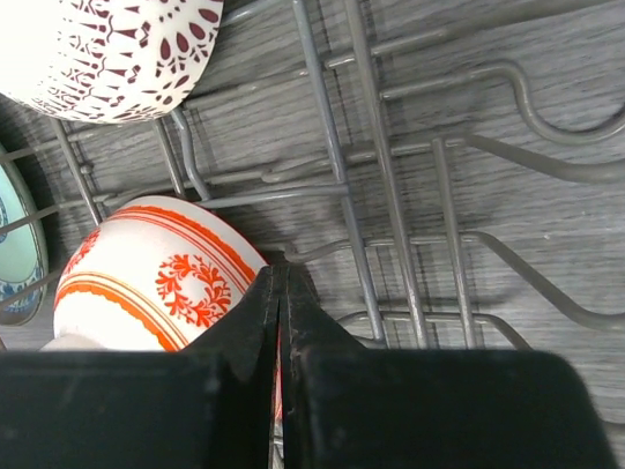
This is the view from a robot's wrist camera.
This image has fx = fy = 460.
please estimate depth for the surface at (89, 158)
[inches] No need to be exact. It's 8 in away.
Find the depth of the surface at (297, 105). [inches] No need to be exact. 6 in or so.
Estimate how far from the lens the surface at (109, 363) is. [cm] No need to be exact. Around 3 cm.
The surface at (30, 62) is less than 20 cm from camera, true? yes
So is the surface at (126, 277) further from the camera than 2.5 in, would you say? yes
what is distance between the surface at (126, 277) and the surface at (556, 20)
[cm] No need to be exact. 14 cm or so.
